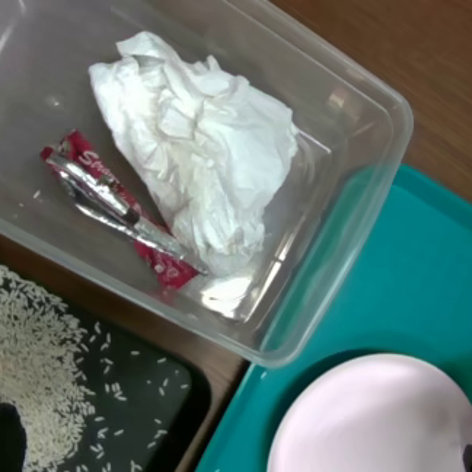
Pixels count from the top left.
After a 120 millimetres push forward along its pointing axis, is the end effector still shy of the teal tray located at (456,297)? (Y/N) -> Y.
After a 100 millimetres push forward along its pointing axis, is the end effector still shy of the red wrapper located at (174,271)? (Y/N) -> Y.
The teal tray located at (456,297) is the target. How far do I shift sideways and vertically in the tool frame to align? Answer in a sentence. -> It's 176 millimetres right and 134 millimetres down in the gripper's frame.
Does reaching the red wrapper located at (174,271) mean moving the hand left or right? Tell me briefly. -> Left, that's it.
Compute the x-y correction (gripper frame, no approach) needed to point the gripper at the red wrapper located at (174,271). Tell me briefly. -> It's 57 millimetres left and 83 millimetres down.
